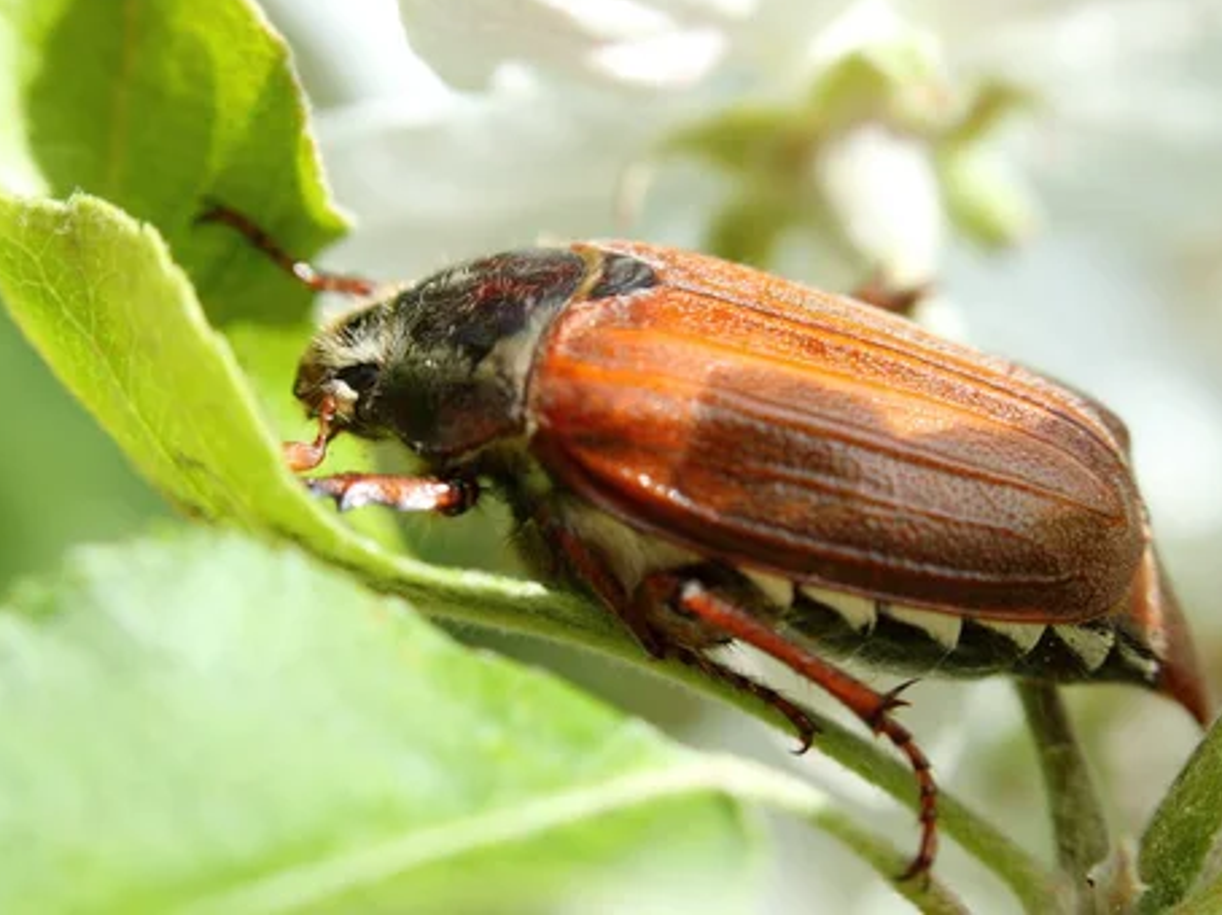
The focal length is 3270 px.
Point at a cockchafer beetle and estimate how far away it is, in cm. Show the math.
Position in the image: (757, 469)
Edges: (216, 219), (1177, 614)
Span in the image = sqrt((1177 - 216)^2 + (614 - 219)^2) = 1039 px
Real span: about 2.8 cm
Distance from the camera = focal length * real span / span in the image = 3270 * 2.8 / 1039 = 8.8 cm
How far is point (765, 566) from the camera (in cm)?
8.7
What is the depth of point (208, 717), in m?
0.068
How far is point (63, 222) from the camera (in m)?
0.079
